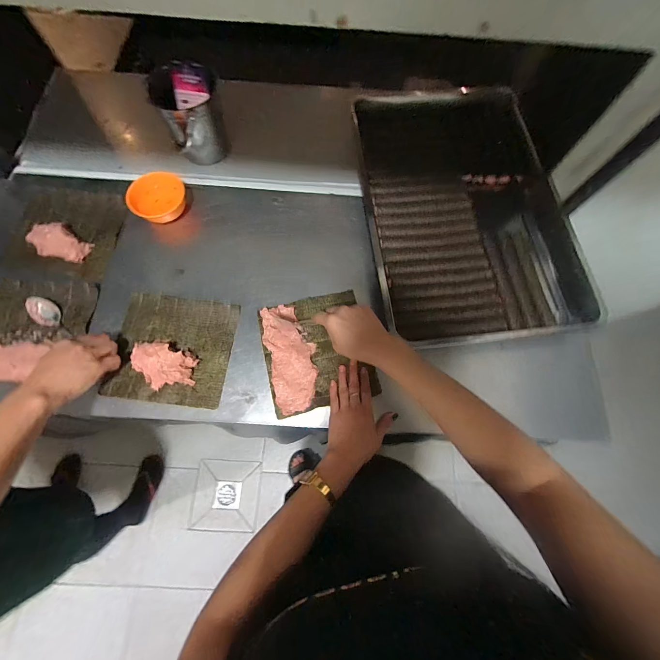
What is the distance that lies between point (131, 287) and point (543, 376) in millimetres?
811

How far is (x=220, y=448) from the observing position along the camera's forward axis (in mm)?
1234

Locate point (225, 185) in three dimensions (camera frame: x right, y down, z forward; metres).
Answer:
(-0.219, -0.303, 0.620)

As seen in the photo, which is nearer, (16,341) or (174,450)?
(16,341)

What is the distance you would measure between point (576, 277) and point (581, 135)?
255 millimetres

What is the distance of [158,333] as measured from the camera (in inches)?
20.92

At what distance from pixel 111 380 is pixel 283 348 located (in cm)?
29.4

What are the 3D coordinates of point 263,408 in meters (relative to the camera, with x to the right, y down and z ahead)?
(-0.111, 0.132, 0.498)

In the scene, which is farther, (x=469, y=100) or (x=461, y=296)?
(x=469, y=100)

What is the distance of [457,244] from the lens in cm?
58.3

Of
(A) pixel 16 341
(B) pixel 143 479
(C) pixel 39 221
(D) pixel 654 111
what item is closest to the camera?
(D) pixel 654 111

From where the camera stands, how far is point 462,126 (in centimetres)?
65.8

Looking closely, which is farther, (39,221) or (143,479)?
(143,479)

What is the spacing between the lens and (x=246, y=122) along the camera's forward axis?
0.71 meters

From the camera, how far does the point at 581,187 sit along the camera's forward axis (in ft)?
1.89

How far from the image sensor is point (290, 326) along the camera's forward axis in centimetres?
53.7

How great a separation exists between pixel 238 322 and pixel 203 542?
3.457 feet

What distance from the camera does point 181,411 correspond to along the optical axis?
1.602ft

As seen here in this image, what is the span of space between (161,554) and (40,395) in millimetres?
1063

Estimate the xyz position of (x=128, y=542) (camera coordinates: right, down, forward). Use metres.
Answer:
(-0.748, 0.792, 1.106)

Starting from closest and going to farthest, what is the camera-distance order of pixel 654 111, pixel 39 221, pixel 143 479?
pixel 654 111 < pixel 39 221 < pixel 143 479

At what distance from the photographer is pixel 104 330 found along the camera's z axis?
1.731 ft

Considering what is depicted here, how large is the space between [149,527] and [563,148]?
167.7 cm
